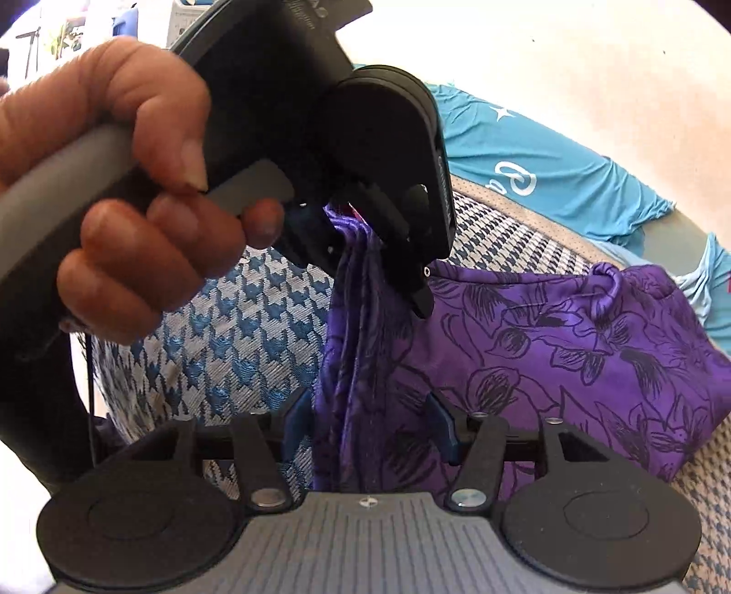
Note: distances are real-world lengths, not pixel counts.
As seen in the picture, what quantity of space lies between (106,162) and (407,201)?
10.7 cm

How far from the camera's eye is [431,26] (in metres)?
0.527

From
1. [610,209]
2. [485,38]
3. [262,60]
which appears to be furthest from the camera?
[485,38]

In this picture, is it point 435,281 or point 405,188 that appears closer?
point 405,188

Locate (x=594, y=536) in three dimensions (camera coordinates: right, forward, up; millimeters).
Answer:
(39, 38, -38)

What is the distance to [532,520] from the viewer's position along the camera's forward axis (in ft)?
0.150

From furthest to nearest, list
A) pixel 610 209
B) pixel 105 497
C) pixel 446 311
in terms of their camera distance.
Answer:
1. pixel 610 209
2. pixel 446 311
3. pixel 105 497

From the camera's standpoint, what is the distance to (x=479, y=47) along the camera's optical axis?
0.505 m

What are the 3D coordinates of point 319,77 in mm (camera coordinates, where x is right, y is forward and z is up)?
(-15, 88, 75)

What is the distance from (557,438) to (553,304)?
23.1 centimetres

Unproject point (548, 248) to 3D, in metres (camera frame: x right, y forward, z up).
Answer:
(0.261, 0.429, 0.094)

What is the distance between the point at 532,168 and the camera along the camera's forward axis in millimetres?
487

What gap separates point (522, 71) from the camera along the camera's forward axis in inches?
19.09

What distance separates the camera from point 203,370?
17.3cm

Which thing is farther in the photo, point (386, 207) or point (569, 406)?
point (569, 406)

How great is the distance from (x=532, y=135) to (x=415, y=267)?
498mm

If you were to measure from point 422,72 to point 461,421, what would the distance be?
2.460 ft

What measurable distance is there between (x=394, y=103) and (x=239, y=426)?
10.3cm

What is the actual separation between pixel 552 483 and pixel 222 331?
0.608ft

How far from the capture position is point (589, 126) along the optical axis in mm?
466

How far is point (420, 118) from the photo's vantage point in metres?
0.090

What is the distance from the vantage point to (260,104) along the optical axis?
8.9 cm
